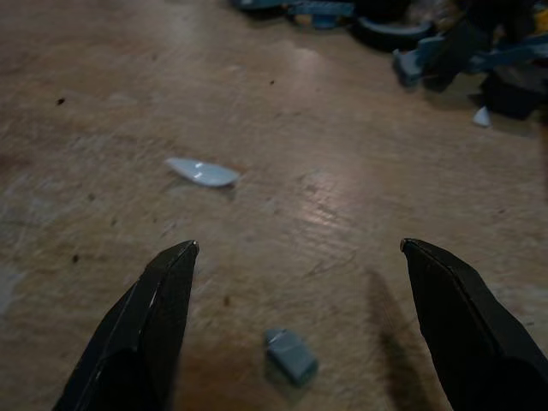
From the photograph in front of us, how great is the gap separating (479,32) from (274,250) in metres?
0.20

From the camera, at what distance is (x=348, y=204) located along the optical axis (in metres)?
0.16

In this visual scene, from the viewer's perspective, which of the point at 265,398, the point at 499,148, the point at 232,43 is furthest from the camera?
the point at 232,43

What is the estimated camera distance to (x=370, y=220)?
0.15 m

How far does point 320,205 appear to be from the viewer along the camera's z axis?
0.521 feet

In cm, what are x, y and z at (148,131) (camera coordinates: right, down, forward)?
(-7.0, -3.8, 19.5)

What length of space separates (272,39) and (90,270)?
22.9 cm

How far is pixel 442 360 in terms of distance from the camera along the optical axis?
8.3 centimetres

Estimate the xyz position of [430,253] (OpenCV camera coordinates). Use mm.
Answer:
(43, 15, 96)

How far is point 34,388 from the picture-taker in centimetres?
10.5

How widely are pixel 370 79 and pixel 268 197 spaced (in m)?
0.14

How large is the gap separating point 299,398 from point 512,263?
0.10 meters

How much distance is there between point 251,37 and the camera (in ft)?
0.94

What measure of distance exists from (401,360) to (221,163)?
11.8 cm

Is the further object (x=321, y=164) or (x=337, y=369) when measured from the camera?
(x=321, y=164)

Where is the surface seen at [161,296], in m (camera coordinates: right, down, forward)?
(-0.025, 0.022, 0.078)

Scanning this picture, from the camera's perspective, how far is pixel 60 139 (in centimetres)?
18.8

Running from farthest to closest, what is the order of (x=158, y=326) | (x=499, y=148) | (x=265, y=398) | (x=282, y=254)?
(x=499, y=148) → (x=282, y=254) → (x=265, y=398) → (x=158, y=326)

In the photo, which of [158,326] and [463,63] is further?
[463,63]

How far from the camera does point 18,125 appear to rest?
19.6cm

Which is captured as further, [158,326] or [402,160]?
[402,160]

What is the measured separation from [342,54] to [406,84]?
0.191ft

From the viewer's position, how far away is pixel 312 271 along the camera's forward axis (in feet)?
0.44
